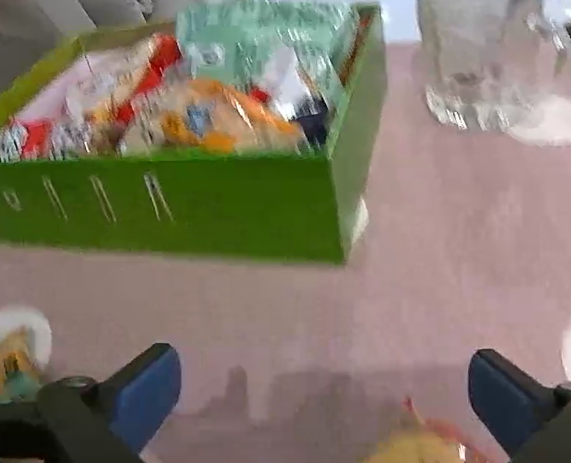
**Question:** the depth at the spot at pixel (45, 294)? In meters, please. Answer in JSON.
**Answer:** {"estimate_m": 0.31}

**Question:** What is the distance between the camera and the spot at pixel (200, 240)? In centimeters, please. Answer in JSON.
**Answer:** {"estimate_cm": 30}

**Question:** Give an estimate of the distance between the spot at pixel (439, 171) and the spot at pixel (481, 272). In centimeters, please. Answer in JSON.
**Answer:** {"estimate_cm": 9}

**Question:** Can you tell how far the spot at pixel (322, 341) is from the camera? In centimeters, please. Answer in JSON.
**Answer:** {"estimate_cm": 25}

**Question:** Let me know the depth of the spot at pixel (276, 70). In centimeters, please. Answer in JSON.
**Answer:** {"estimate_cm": 31}

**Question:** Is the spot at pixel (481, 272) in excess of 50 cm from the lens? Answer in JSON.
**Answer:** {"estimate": false}

